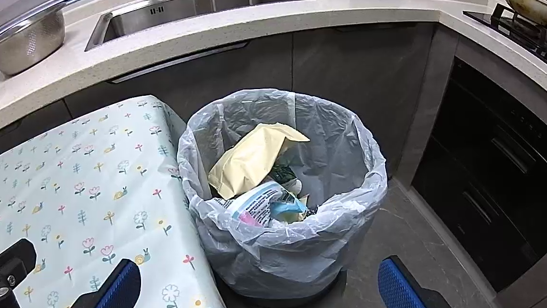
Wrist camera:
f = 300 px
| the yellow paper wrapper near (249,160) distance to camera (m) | 0.38 |
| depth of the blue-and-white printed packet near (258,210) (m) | 0.35 |
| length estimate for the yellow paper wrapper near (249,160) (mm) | 132 |
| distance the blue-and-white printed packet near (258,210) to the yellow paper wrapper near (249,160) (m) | 0.07 |
